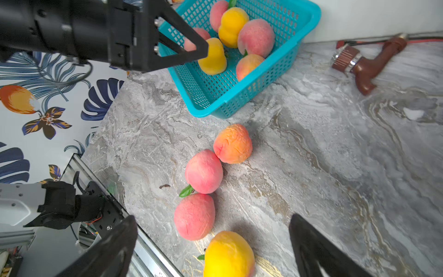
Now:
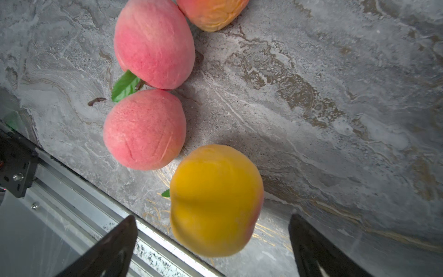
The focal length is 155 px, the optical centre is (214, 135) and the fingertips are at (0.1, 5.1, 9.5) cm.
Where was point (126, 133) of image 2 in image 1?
[187, 220]
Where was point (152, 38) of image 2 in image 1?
[204, 177]
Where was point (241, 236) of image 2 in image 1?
out of view
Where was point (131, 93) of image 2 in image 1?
[189, 194]
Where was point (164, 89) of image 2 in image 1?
[206, 194]
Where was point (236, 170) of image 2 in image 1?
[240, 253]
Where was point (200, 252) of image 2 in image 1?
out of view
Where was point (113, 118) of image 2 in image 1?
[181, 211]
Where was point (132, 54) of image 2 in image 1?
[194, 183]
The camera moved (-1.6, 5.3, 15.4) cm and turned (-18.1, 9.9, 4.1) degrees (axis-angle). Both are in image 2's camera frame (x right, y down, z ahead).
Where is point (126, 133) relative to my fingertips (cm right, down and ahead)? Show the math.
In image 1: (187, 220)
Lens distortion: small
With the camera's turn undone = (187, 220) rotated by (18.1, -9.9, -4.1) degrees = (167, 169)
Disparity in x = 167 - 126 = 41 px
Pixels from centre = 167 - 214 = -47 px
Depth = (focal length * move right - pixels from centre * move ahead) / disparity = (155 * (-1.6) - (-47) * 15.4) / 41 = (-248 - (-723.8)) / 41 = 475.8 / 41 = 11.6 cm
Right of the camera = (x - centre x) * depth / focal length = (126 - 214) * 11.6 / 155 = -6.6 cm
Down from the camera = (y - centre y) * depth / focal length = (133 - 135) * 11.6 / 155 = -0.1 cm
From the fingertips = (right, down, depth) - fingertips = (-6.6, -0.1, 11.6) - (0.1, 5.1, 9.5) = (-6.7, -5.2, 2.1) cm
Would closing now pinch that exact spot? no
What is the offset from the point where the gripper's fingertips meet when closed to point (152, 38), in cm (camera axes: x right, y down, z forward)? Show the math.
In image 1: (204, 177)
Lens distortion: small, but non-square pixels can throw off triangulation
Depth by eye ≈ 11.8 cm
Right of the camera ≈ -4.7 cm
Down from the camera ≈ -6.9 cm
From the fingertips = (right, down, depth) - fingertips = (-4.7, -6.9, 11.8) - (0.1, 5.1, 9.5) = (-4.8, -12.0, 2.3) cm
Would closing now pinch that exact spot? no
